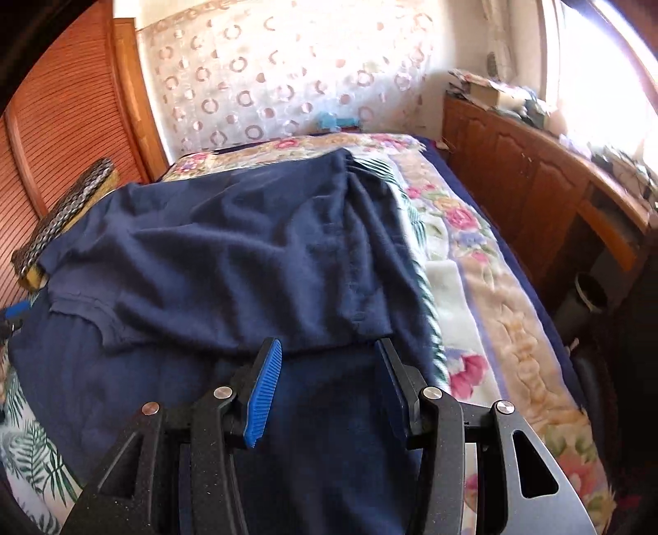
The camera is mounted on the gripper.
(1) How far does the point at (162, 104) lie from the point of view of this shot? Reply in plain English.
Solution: The camera depth at the point at (162, 104) is 147 cm.
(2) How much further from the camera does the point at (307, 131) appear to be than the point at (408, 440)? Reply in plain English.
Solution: Measured from the camera, the point at (307, 131) sits behind the point at (408, 440) by 175 cm.
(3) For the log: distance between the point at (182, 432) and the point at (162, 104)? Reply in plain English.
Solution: The segment joining the point at (182, 432) and the point at (162, 104) has a length of 255 cm.
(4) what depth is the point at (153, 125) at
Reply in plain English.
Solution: From the viewpoint of this photo, the point at (153, 125) is 154 cm away.
